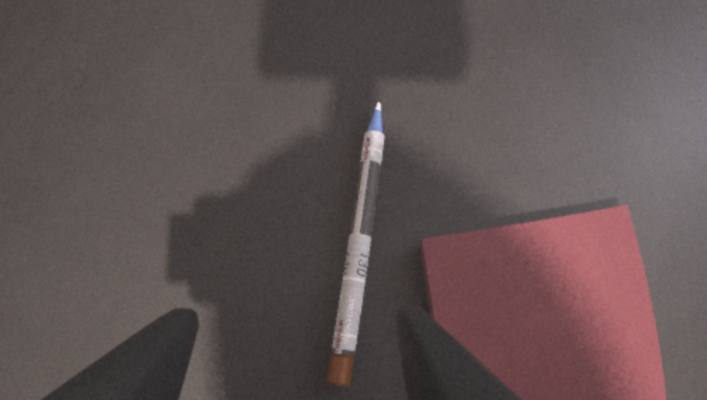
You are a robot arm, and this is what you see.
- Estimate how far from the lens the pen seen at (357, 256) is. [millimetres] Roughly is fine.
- Around 155mm.
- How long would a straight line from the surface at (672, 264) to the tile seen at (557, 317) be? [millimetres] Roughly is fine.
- The distance is about 66mm.
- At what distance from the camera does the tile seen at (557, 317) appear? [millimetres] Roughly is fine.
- The camera is 141mm from the tile seen at (557, 317).
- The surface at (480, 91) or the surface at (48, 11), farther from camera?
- The surface at (48, 11) is further.
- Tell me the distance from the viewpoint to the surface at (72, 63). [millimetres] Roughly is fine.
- I'd say 208mm.
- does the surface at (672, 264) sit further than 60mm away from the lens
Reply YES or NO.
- YES
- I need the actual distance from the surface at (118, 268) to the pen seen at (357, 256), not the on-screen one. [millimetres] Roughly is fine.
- It comes to 101mm.
